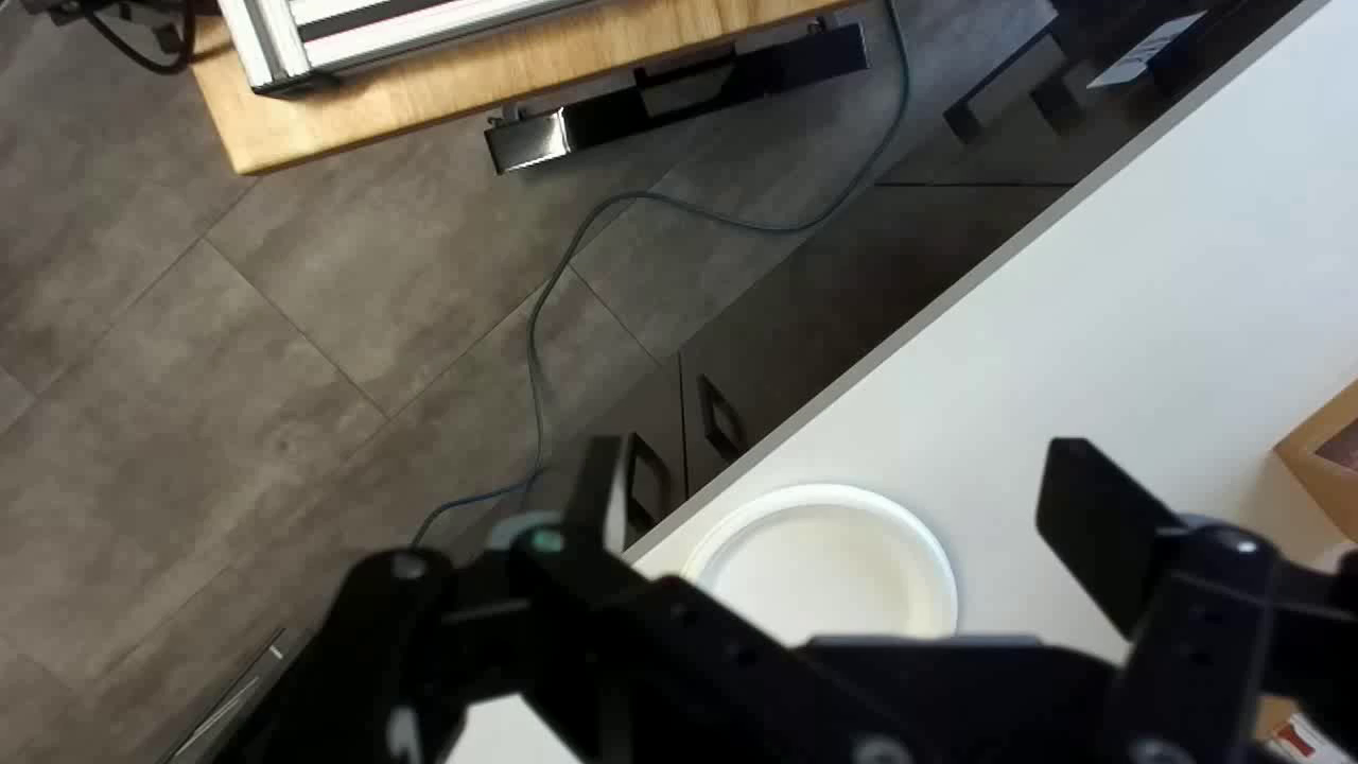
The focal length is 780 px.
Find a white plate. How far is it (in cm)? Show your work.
Pixel: (818, 560)
Edges: (682, 570), (945, 556)
Apparent span = √((945 − 682)² + (570 − 556)²) = 263 px
Real span ≈ 20.3 cm
Distance from the camera = focal length × real span / apparent span = 780 × 20.3 / 263 = 60.2 cm
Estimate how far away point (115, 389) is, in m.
1.518
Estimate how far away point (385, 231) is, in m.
1.428
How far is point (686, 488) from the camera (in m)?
0.732
